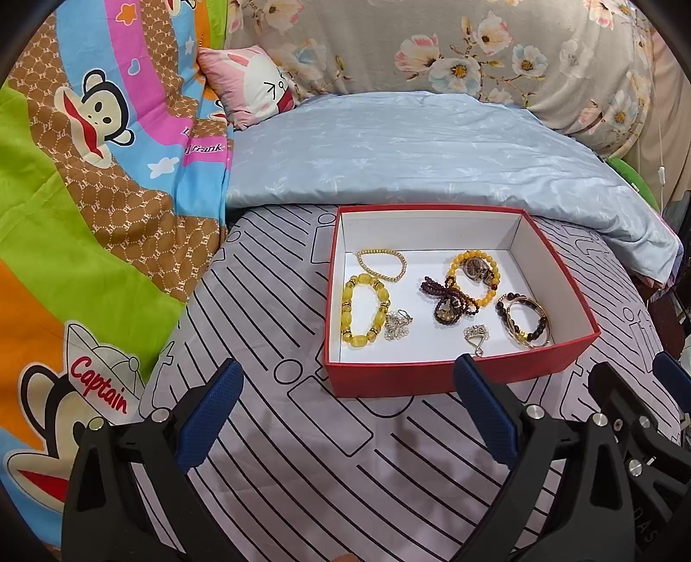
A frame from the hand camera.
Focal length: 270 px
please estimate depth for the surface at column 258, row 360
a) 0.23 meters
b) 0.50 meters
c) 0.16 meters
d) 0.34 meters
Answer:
a) 0.23 meters
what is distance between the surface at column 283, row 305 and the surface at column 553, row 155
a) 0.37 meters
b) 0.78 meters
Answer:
b) 0.78 meters
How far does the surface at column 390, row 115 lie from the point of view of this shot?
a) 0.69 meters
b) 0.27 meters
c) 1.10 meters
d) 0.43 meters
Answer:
a) 0.69 meters
